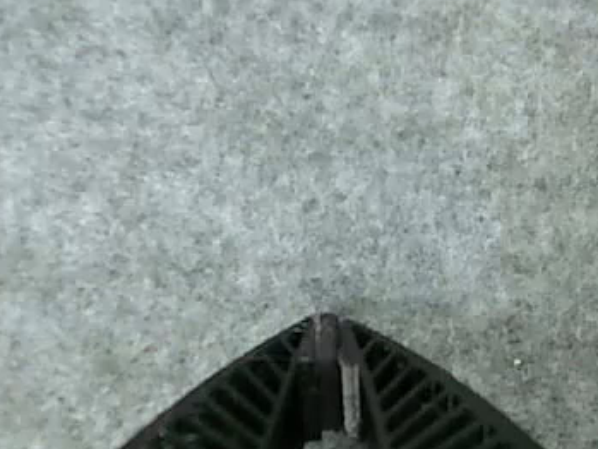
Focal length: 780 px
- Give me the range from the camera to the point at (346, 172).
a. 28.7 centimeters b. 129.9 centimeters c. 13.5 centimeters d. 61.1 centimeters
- c
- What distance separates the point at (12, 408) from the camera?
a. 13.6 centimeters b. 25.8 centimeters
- a
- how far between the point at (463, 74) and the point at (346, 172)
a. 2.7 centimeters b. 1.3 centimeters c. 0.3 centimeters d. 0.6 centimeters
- a
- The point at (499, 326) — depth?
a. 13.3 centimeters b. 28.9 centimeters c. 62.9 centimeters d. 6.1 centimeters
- a
